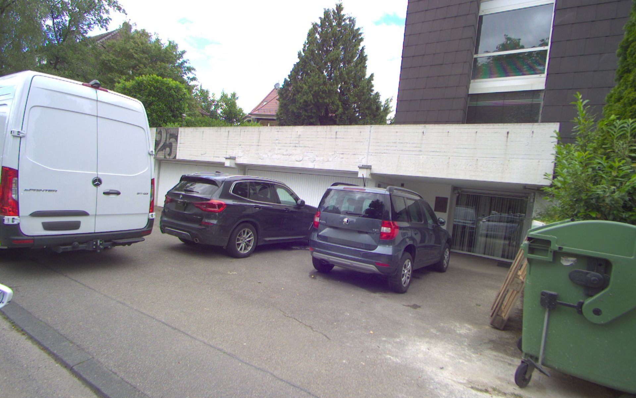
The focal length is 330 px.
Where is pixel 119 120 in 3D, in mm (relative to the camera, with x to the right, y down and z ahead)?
(-3027, -1270, 4938)

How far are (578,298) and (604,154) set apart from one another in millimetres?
2774

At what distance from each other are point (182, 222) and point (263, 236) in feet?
5.58

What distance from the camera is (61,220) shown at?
4.39 m

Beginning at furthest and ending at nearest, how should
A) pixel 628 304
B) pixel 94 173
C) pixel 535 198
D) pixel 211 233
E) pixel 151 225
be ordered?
pixel 535 198 > pixel 211 233 > pixel 151 225 > pixel 94 173 > pixel 628 304

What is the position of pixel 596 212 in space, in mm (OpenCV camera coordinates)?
(3110, 48, 3670)

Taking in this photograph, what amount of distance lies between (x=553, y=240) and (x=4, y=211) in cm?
588

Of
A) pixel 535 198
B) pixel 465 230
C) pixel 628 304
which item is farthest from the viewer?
pixel 465 230

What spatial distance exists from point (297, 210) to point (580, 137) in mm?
5633

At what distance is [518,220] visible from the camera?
9.95m

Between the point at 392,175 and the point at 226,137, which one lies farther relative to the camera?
the point at 226,137

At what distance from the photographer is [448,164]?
27.1 feet

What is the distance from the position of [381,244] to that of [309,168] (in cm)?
576

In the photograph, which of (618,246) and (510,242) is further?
(510,242)

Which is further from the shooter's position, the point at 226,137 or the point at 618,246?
the point at 226,137

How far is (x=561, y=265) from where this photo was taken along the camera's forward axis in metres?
2.65

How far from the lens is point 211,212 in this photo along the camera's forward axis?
6.09 meters

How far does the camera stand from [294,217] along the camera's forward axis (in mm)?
7910

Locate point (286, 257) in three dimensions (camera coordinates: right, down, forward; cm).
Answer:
(-74, 107, 730)

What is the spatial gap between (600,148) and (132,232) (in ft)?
22.9

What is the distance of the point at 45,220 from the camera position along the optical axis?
4.24 meters

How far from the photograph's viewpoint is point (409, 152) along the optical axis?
8.74m

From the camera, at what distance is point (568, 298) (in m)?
2.60
